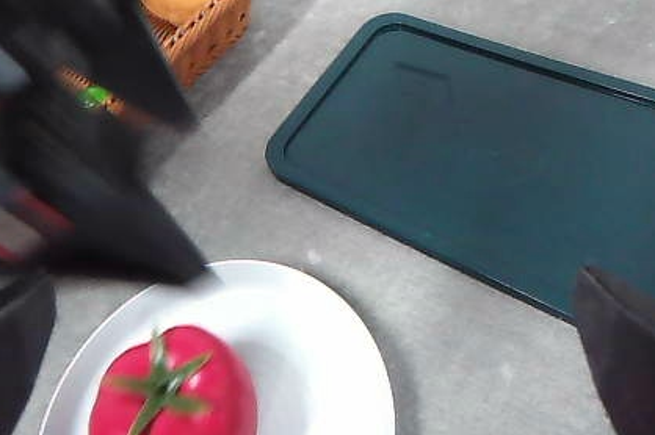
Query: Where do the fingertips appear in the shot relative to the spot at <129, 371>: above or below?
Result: Above.
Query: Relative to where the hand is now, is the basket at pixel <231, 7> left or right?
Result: Left.
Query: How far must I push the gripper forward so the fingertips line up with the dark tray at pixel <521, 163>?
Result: 28.3 cm.
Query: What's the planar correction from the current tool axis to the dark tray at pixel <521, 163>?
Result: 12.4 cm right, then 10.5 cm down.
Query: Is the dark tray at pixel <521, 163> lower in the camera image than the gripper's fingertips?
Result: No.
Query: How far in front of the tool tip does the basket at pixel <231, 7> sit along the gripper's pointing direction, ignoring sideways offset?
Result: 38.1 cm.
